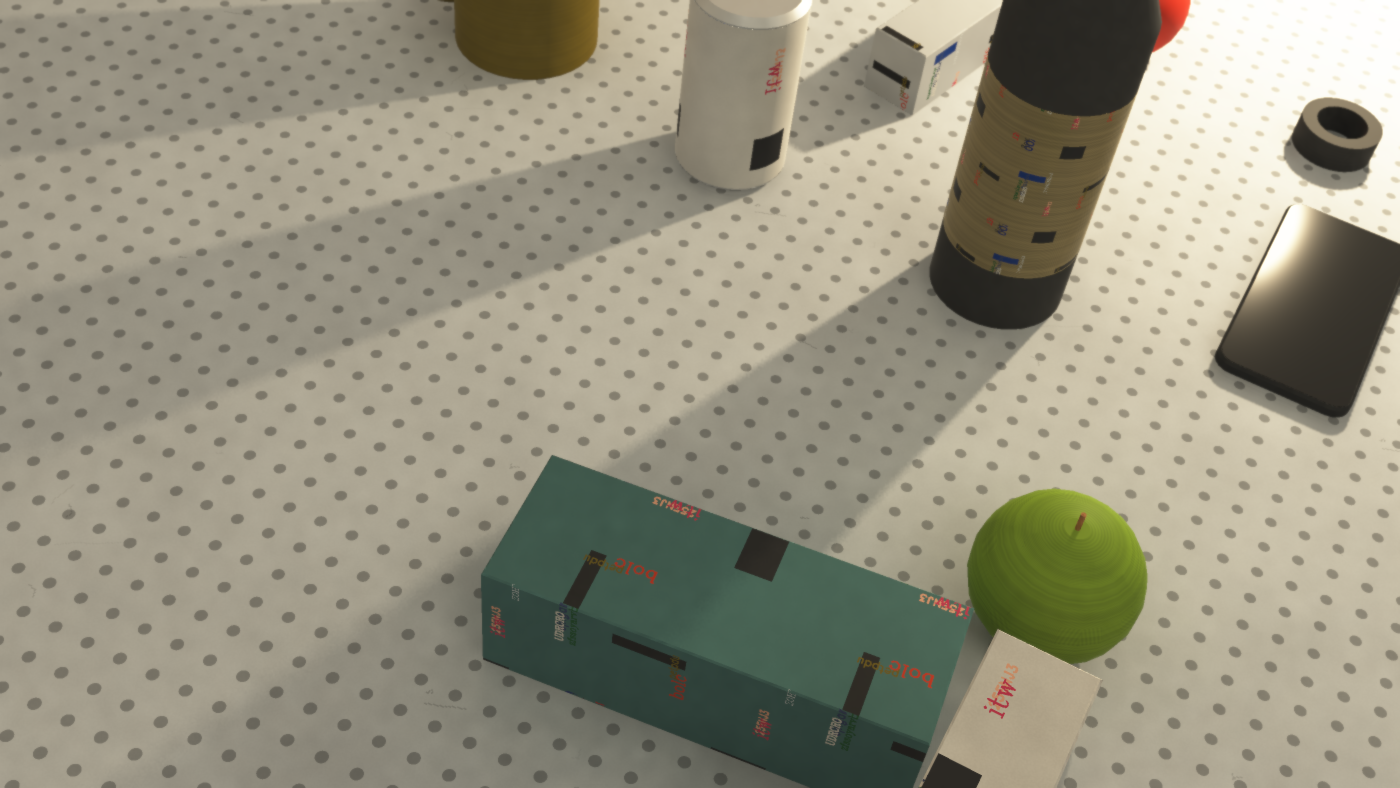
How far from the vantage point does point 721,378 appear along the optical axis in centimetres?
84.6

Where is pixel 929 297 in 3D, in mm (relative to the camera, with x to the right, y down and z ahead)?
(128, -54, 900)

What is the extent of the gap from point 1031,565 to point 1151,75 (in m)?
0.48

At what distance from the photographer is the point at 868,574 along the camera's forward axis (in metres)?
0.69

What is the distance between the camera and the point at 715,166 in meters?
0.93

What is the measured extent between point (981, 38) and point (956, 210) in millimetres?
209

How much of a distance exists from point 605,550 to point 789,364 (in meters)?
0.21

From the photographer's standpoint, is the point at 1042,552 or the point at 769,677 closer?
the point at 769,677

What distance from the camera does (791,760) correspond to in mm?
684

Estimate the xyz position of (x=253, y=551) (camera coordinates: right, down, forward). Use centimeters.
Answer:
(-20.8, 7.3, 74.9)

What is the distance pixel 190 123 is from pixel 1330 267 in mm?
668

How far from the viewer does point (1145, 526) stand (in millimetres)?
806

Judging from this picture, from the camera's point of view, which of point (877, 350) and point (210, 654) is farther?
point (877, 350)

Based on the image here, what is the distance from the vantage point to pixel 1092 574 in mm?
697

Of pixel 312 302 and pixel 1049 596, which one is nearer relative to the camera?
pixel 1049 596

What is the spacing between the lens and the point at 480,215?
0.91m

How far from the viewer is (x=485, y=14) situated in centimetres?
96.4
